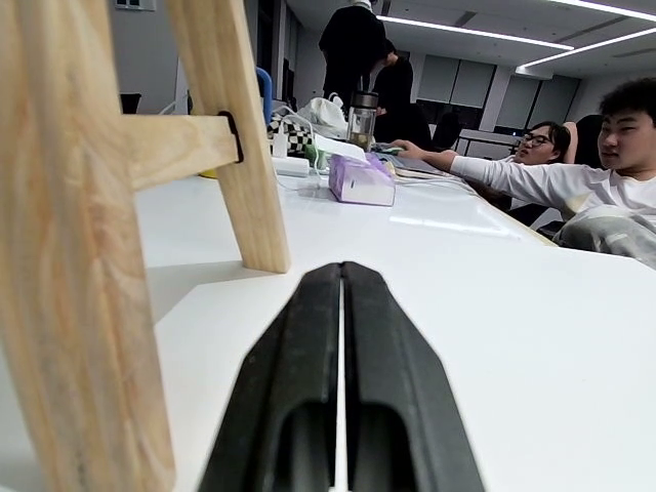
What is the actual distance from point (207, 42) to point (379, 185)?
368 mm

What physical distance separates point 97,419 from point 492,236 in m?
0.465

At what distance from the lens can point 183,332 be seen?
178 mm

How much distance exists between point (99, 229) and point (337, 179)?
1.545 ft

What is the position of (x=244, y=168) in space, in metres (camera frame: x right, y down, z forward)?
(-0.063, -0.063, 0.217)

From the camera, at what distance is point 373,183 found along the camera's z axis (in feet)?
1.688

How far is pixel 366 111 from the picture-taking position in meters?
0.738

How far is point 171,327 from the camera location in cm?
18.1

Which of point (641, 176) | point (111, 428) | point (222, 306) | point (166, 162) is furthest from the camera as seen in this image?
point (641, 176)

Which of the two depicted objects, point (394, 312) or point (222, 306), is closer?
point (394, 312)

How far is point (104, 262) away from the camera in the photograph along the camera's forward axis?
0.272 ft

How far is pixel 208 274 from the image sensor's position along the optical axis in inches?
9.52

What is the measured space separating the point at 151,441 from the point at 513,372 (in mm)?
184

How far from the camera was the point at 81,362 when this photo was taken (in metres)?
0.087

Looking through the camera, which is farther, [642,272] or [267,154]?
[642,272]

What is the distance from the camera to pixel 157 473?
102mm

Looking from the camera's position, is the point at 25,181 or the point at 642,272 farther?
the point at 642,272

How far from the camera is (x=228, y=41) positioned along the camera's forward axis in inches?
7.08

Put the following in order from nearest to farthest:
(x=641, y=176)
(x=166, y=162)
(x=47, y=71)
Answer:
(x=47, y=71), (x=166, y=162), (x=641, y=176)

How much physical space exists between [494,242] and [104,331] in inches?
16.83

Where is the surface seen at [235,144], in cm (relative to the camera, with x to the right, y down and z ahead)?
(-6.3, -7.3, 19.7)

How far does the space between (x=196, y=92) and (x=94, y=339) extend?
16.8 cm

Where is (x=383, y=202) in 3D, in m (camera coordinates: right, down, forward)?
(0.084, -0.097, 0.528)
